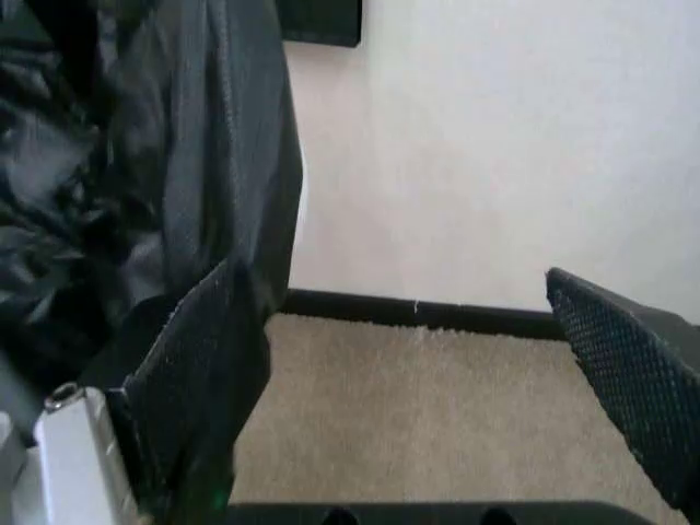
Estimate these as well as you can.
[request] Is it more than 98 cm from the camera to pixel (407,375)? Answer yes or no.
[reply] no
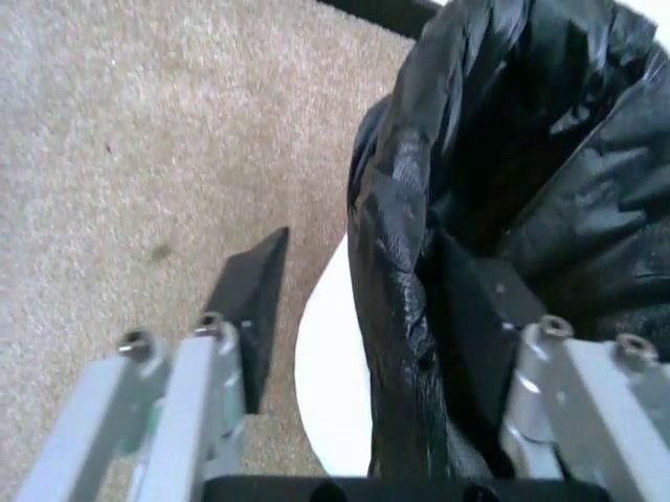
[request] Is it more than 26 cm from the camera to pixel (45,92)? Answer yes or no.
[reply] yes
